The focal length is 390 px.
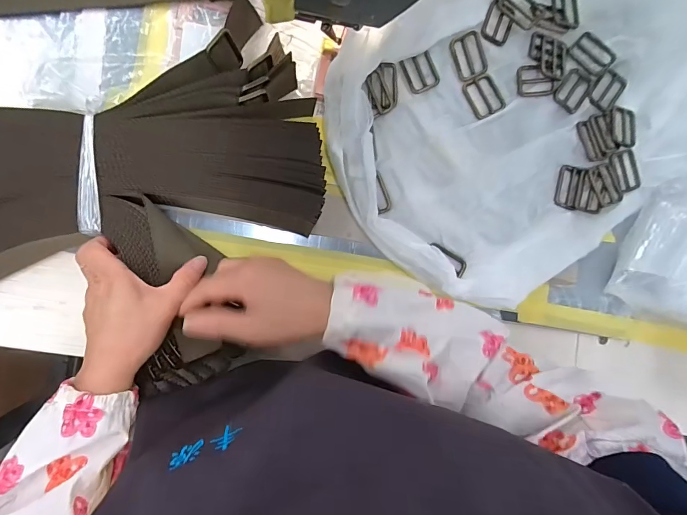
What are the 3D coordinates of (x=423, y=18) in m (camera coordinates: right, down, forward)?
(0.074, -0.231, 0.384)

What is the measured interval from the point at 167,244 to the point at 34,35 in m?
0.24

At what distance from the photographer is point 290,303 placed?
0.911 feet

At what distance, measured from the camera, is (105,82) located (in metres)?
0.34

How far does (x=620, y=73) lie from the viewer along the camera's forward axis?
44.9 centimetres

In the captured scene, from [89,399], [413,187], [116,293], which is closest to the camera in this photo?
[89,399]

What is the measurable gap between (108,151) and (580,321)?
499 millimetres

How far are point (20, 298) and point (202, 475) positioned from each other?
29.5 centimetres

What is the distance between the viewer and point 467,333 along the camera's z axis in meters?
0.28

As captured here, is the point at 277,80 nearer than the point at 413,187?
Yes

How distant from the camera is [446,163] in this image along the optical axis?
0.40m

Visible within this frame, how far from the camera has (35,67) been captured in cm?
32.7

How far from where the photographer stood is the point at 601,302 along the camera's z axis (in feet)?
1.43

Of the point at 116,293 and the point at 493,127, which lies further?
the point at 493,127

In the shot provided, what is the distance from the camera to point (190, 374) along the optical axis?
12.87 inches

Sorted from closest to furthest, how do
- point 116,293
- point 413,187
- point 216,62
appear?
point 116,293
point 216,62
point 413,187

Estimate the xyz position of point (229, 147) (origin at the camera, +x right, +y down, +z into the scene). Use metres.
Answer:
(-0.108, -0.104, 0.353)

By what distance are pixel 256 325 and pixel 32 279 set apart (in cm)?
24.5

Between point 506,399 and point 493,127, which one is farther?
point 493,127

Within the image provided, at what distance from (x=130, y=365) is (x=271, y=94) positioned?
0.26 m

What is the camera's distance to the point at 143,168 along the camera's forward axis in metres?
0.33

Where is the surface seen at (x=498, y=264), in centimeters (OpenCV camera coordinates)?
(15.1, 0.7, 40.5)

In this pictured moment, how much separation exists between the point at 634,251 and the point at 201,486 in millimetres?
449
